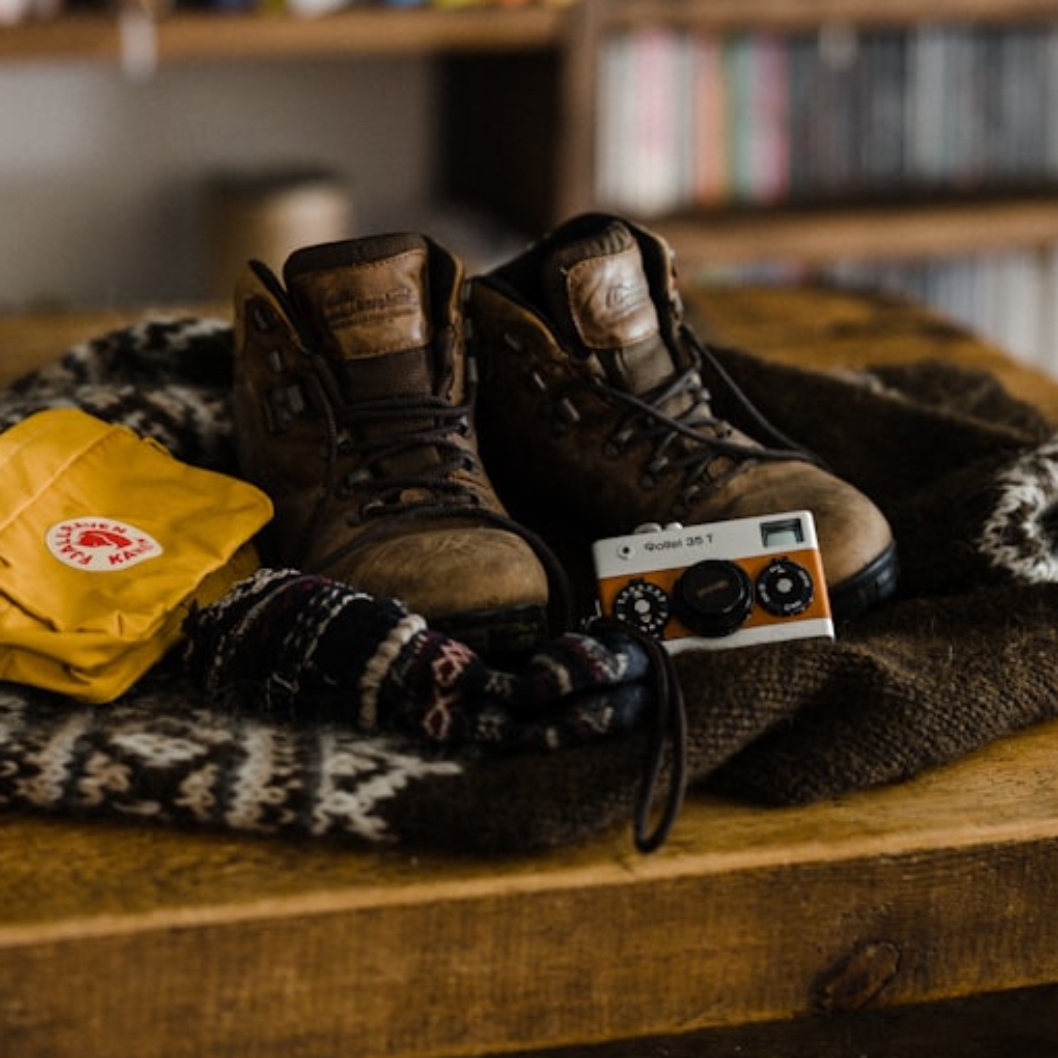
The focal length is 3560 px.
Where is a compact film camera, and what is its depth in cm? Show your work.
Location: (718, 581)
Edges: (598, 579), (826, 586)
Size in the image = √((826 - 598)² + (586 - 579)²) = 228 px
Physical size ≈ 9.2 cm
Depth = focal length × physical size / size in the image = 3560 × 9.2 / 228 = 143.6 cm
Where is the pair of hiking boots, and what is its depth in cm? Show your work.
Location: (513, 407)
Edges: (239, 376), (874, 507)
Size in the image = √((874 - 239)² + (507 - 376)²) = 648 px
Physical size ≈ 27.4 cm
Depth = focal length × physical size / size in the image = 3560 × 27.4 / 648 = 150.5 cm
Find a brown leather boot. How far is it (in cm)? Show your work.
Location: (639, 409)
Edges: (474, 281), (884, 596)
Size in the image = √((884 - 474)² + (596 - 281)²) = 517 px
Physical size ≈ 22.3 cm
Depth = focal length × physical size / size in the image = 3560 × 22.3 / 517 = 153.6 cm
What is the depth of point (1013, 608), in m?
1.47
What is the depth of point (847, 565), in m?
1.47
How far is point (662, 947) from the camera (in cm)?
132.0
